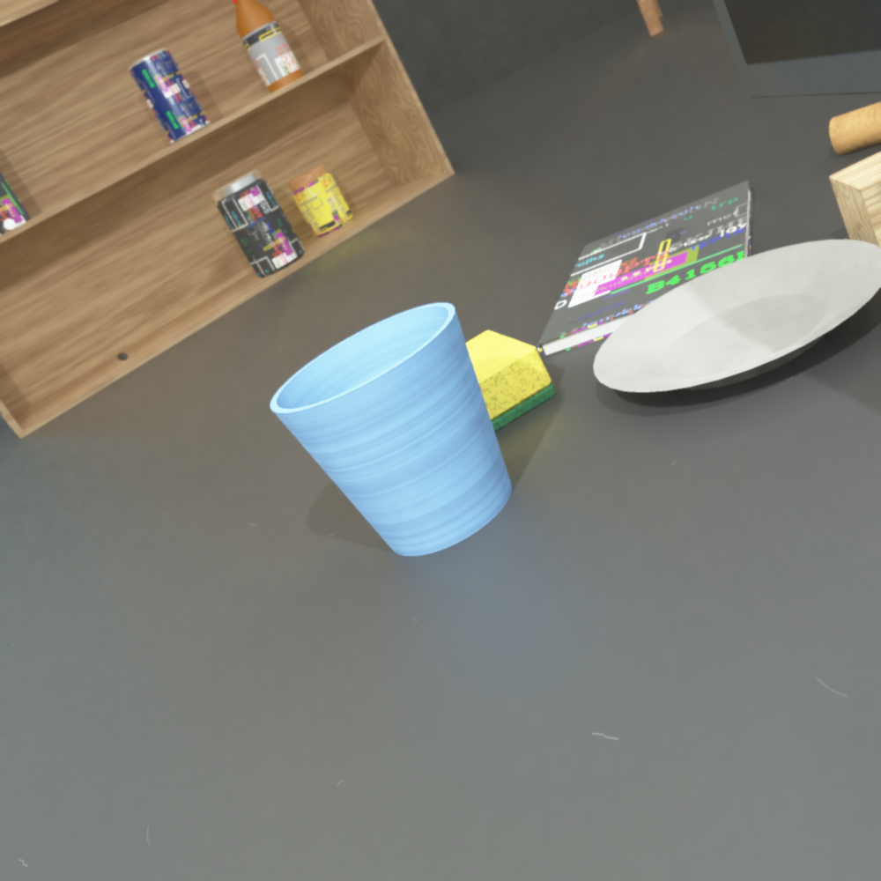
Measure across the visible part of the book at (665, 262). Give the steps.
Actual size ≈ 12.7 cm
Edge pixels: (556, 307), (750, 228)
Apparent size = √((750 - 556)² + (307 - 228)²) = 209 px
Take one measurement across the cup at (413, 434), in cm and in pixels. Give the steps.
Actual size ≈ 7.4 cm
Edge pixels: (330, 476), (483, 399)
Apparent size = √((483 - 330)² + (476 - 399)²) = 171 px
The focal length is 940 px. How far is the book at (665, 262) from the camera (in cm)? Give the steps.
Depth = focal length × actual size / apparent size = 940 × 12.7 / 209 = 57.1 cm
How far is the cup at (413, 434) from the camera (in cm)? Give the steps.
Depth = focal length × actual size / apparent size = 940 × 7.4 / 171 = 40.7 cm
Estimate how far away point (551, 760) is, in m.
0.270
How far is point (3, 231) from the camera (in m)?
1.308
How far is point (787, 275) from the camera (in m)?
0.474
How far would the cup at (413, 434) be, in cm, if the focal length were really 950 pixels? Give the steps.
Depth = focal length × actual size / apparent size = 950 × 7.4 / 171 = 41.1 cm
